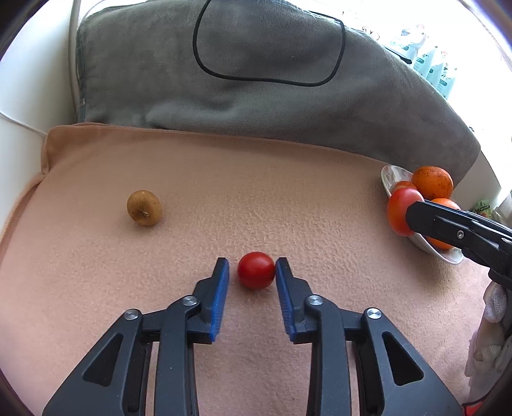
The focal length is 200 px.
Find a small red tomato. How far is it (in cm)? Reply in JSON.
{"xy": [256, 269], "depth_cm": 11.4}
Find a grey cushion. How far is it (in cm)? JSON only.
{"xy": [141, 75], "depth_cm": 16.7}
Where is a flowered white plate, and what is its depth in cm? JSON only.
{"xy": [392, 173], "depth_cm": 23.2}
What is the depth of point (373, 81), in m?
0.164
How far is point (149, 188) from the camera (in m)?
0.165
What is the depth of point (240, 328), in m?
0.105
